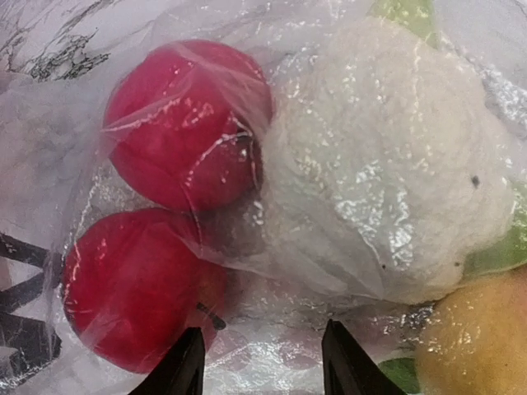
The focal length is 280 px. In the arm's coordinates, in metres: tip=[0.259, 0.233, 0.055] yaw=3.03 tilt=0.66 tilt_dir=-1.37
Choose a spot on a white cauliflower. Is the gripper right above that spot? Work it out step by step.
White cauliflower: pixel (387, 187)
Spot straight below the gripper: (283, 307)
Error right in the picture ~ 0.041 m
Error up in the picture ~ 0.049 m
Picture right, in the arm's axes = (cos(yaw), sin(yaw)) = (cos(3.03), sin(3.03)) = (-0.994, 0.111)
Picture up, in the arm's axes = (-sin(yaw), cos(yaw)) = (-0.111, -0.994)
Move = error right * picture right + error up * picture up = 0.041 * (-0.994, 0.111) + 0.049 * (-0.111, -0.994) = (-0.046, -0.044) m
Target = tip + move = (0.259, 0.233) + (-0.046, -0.044) = (0.213, 0.189) m
Distance to move = sqrt((-0.046)**2 + (-0.044)**2) = 0.064 m
Lined up (within 0.02 m)? 0.064 >= 0.02, so no
